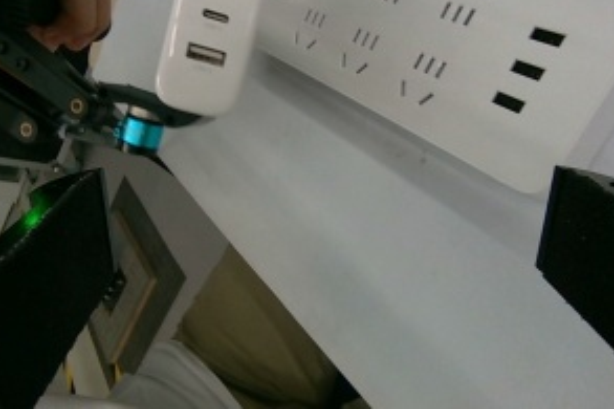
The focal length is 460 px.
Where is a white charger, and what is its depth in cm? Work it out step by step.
Pixel: (212, 19)
Edge pixels: (168, 29), (252, 48)
Apparent span = √((252 − 168)² + (48 − 29)²) = 86 px
Physical span ≈ 2.7 cm
Depth = focal length × physical span ÷ apparent span = 460 × 2.7 ÷ 86 = 14.4 cm
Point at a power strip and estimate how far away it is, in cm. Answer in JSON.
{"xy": [493, 45], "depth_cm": 18.9}
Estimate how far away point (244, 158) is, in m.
0.33
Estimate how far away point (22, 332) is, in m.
0.07
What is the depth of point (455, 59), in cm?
19.9
